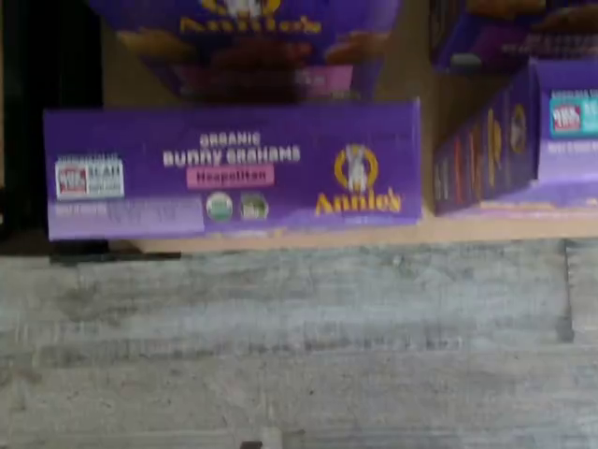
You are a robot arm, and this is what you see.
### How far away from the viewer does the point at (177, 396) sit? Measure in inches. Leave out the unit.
18.6

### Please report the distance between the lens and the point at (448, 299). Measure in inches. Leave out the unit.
18.3

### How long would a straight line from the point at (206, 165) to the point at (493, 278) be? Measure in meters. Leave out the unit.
0.330

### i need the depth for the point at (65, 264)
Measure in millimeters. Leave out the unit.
484

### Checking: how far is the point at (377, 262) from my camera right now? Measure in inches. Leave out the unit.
18.5

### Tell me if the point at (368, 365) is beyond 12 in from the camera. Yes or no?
yes

